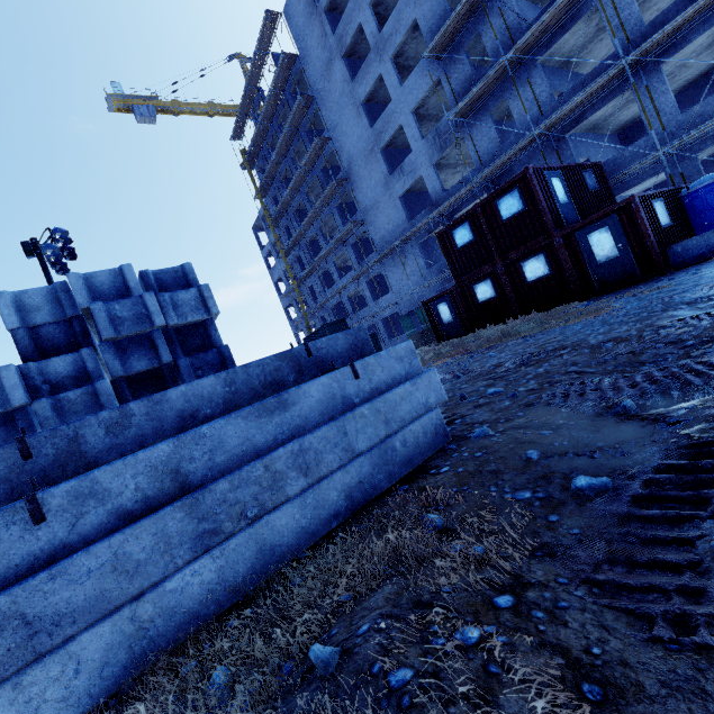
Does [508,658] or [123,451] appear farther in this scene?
[123,451]

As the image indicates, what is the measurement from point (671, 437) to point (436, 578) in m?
1.83

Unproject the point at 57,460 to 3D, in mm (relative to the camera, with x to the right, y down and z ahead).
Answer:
(-2070, 718, 2486)

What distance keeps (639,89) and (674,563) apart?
22.1 m

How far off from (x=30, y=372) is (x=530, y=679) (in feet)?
14.0

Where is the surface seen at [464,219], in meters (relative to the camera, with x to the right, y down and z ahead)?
(4.68, -5.93, 15.61)

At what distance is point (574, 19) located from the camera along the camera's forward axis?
16801 millimetres

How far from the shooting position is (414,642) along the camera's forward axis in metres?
1.31

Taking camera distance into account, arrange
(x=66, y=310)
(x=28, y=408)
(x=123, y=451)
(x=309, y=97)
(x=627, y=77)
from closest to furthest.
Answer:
1. (x=123, y=451)
2. (x=28, y=408)
3. (x=66, y=310)
4. (x=627, y=77)
5. (x=309, y=97)

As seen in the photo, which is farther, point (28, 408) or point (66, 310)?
point (66, 310)

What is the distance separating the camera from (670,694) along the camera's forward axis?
0.97 m

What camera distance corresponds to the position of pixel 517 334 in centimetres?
1016

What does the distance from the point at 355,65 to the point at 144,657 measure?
37.9m

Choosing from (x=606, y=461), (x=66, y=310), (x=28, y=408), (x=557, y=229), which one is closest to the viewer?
(x=606, y=461)

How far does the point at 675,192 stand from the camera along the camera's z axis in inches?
501

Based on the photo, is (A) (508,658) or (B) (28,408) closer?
(A) (508,658)

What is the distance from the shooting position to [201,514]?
2328 mm

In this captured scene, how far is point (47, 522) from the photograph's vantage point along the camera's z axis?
1943mm

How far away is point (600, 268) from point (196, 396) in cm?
1358

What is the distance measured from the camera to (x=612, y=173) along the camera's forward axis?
17476mm

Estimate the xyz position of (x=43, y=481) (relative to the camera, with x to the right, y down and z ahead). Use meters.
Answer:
(-2.11, 0.84, 2.42)

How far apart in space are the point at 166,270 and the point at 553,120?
20843 millimetres

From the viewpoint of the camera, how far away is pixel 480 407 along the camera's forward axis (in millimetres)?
4552
